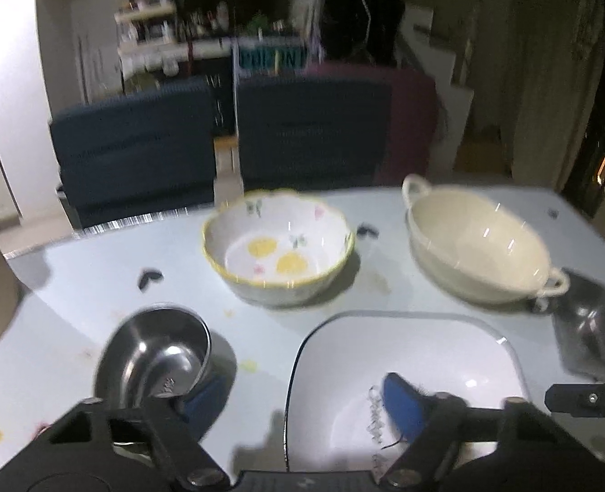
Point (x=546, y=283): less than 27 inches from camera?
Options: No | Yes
Yes

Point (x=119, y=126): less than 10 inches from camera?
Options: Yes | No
No

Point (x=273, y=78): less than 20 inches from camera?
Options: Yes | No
No

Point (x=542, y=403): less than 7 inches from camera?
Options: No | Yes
No

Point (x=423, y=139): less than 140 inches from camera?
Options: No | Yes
Yes

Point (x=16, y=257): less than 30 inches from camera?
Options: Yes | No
Yes

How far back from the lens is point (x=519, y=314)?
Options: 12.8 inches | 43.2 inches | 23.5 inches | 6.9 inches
12.8 inches

